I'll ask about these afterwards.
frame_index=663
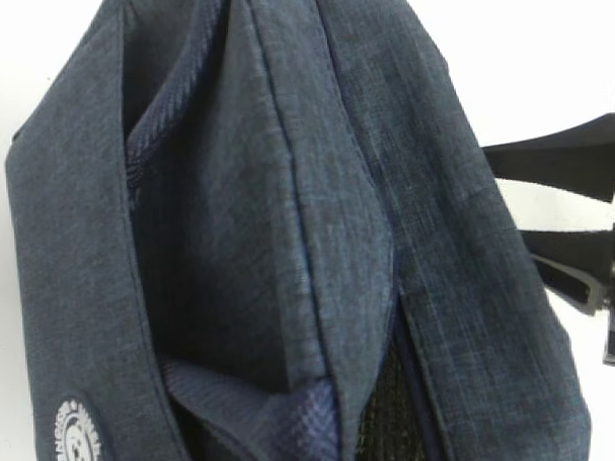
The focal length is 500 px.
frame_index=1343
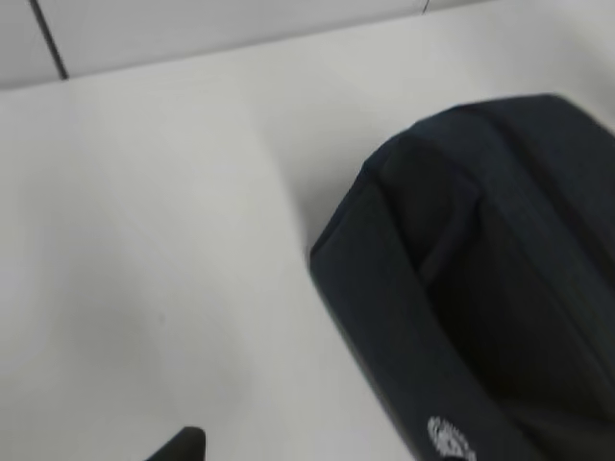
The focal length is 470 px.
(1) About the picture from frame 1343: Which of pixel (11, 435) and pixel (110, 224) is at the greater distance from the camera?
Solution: Pixel (110, 224) is the farther one.
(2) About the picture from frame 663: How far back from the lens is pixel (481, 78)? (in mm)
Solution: It's 509 millimetres away.
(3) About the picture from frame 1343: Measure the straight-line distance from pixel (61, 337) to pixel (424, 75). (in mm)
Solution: Close to 457 millimetres.
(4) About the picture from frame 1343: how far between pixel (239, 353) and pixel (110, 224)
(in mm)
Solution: Somewhere around 160 millimetres.
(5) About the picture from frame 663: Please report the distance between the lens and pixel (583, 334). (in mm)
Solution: 435 millimetres.
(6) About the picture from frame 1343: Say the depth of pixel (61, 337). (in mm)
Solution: Roughly 367 millimetres.
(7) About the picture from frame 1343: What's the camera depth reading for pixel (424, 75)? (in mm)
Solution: Approximately 555 millimetres.
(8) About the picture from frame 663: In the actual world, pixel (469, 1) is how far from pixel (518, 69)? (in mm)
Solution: Around 94 millimetres.
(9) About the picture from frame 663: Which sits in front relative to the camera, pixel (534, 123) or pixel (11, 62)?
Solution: Pixel (11, 62).
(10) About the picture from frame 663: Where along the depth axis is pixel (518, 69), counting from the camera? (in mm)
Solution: 539 millimetres or so.
